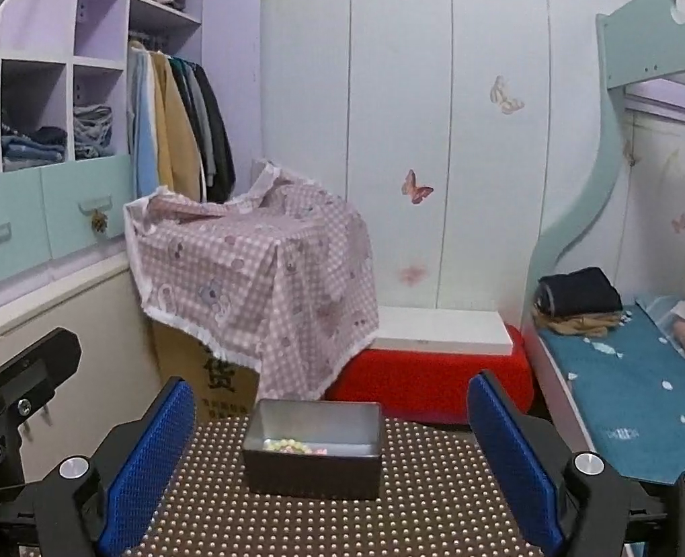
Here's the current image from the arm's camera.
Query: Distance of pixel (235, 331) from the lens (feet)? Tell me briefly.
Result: The z-distance from the camera to pixel (235, 331) is 3 ft.
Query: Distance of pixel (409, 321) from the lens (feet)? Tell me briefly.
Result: The z-distance from the camera to pixel (409, 321) is 5 ft.
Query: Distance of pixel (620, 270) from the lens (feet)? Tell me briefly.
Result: The z-distance from the camera to pixel (620, 270) is 5 ft.
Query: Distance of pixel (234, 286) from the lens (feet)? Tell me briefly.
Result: The z-distance from the camera to pixel (234, 286) is 3 ft.
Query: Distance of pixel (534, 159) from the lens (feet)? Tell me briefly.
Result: The z-distance from the camera to pixel (534, 159) is 5 ft.
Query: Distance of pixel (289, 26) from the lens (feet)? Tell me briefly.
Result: The z-distance from the camera to pixel (289, 26) is 5 ft.
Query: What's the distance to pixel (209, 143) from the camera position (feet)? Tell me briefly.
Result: Pixel (209, 143) appears at a camera distance of 5 ft.
